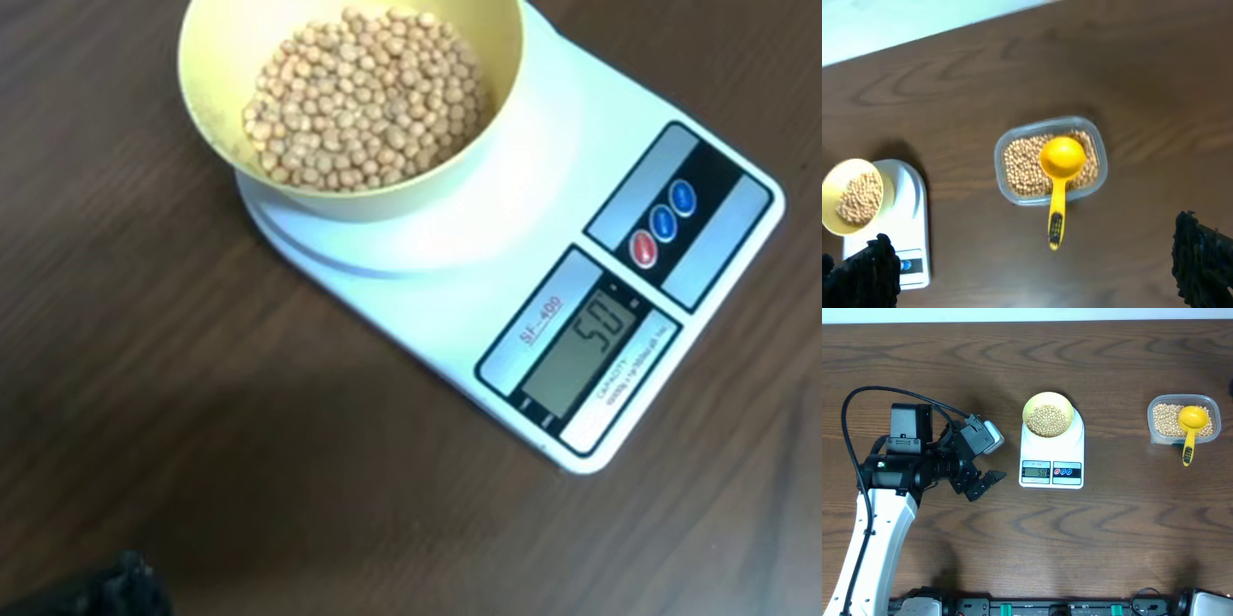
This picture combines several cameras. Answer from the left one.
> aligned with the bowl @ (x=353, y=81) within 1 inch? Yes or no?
No.
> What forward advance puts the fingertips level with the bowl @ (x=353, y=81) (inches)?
About 8.9 inches.
